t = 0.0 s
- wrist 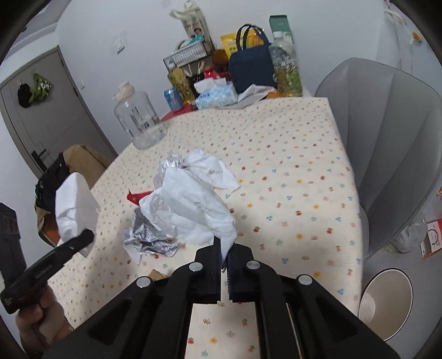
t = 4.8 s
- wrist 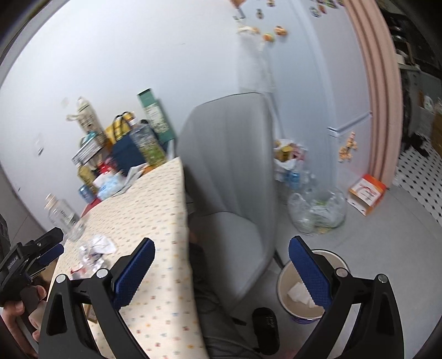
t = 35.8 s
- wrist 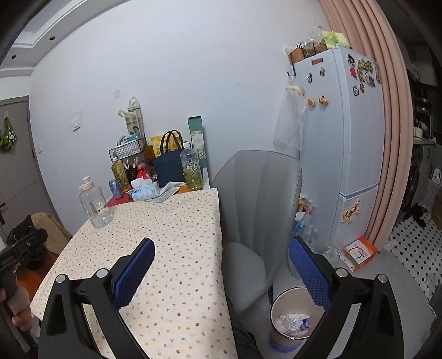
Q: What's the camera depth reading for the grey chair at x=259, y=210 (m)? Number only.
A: 0.722
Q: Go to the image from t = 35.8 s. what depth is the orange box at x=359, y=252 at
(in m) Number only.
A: 0.884
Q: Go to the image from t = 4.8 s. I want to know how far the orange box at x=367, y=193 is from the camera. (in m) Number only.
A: 0.815
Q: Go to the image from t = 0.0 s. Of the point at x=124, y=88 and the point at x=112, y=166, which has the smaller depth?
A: point at x=124, y=88
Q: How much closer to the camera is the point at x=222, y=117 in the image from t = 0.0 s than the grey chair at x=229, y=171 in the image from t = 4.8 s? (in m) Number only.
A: 0.155
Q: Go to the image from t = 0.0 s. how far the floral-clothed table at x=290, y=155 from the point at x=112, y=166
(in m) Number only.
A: 0.560
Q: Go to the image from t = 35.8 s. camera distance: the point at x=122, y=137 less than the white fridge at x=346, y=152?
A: No
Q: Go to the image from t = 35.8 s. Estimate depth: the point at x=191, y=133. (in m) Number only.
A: 1.072
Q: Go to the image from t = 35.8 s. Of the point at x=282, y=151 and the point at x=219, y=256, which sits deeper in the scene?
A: point at x=282, y=151
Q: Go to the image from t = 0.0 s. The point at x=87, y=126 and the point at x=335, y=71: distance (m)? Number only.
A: 2.073
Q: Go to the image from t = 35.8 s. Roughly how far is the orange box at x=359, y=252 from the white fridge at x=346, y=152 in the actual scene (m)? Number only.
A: 0.780
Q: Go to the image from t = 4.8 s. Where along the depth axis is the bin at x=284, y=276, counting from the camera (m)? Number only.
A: 0.482
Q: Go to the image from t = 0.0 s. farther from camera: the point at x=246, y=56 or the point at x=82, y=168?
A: point at x=82, y=168
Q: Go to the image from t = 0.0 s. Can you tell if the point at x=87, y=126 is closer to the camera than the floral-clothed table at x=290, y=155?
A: No
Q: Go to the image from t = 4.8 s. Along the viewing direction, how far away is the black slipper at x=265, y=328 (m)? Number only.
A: 0.582
